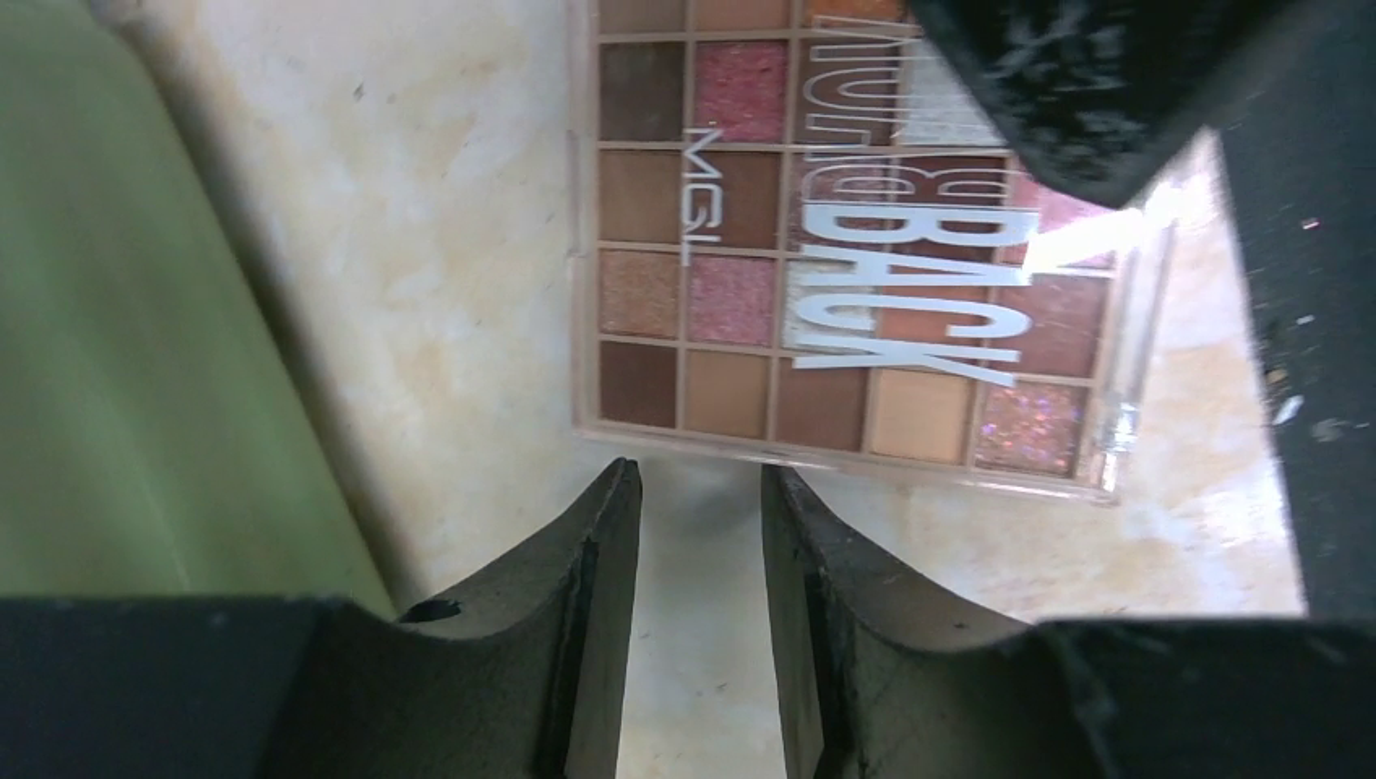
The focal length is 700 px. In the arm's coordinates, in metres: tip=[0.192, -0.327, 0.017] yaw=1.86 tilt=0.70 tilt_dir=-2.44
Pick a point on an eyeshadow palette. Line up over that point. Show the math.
Eyeshadow palette: at (862, 309)
Spot straight below the gripper: (710, 469)
Error right in the picture ≈ 0.031 m
Error up in the picture ≈ 0.038 m
Picture right, in the arm's axes = (cos(yaw), sin(yaw)) = (cos(1.86), sin(1.86)) = (-0.285, 0.958)
Picture up, in the arm's axes = (-sin(yaw), cos(yaw)) = (-0.958, -0.285)
Move = error right × picture right + error up × picture up = 0.031 × (-0.285, 0.958) + 0.038 × (-0.958, -0.285) = (-0.045, 0.019) m
New position = tip + move = (0.192, -0.327) + (-0.045, 0.019) = (0.147, -0.308) m
Length of the move = √((-0.045)² + 0.019²) = 0.049 m
Lined up to begin with (within 0.02 m)? 0.049 ≥ 0.02, so no
